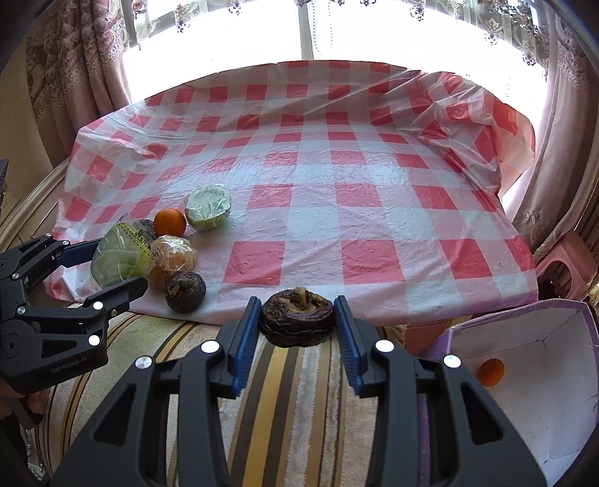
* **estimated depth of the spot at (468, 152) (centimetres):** 29.5
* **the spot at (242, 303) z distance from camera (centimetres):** 19.4
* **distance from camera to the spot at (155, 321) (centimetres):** 18.2
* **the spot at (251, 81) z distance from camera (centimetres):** 51.8
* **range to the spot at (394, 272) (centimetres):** 20.2
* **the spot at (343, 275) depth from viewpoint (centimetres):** 20.7
